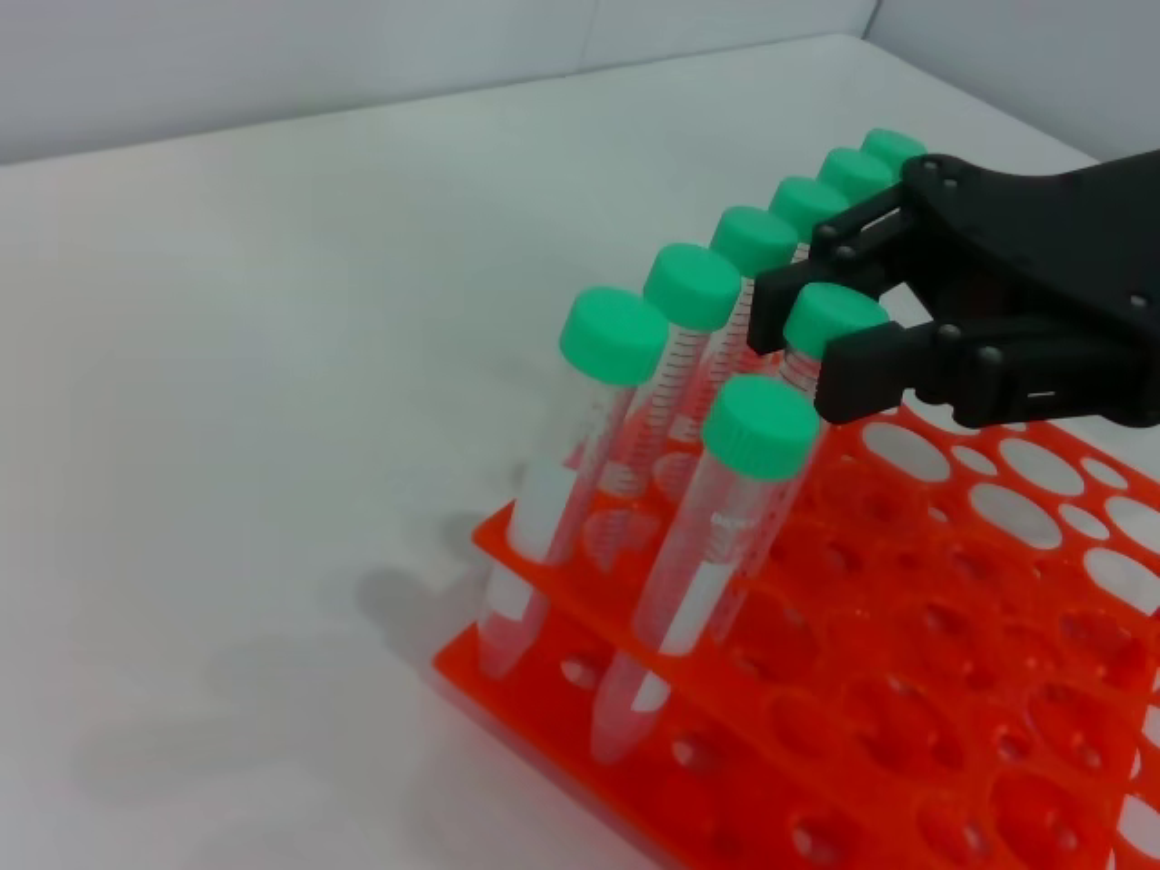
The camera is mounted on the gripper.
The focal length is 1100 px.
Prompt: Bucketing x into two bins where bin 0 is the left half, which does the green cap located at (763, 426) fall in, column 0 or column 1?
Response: column 1

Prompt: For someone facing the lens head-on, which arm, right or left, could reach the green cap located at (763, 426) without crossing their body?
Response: left

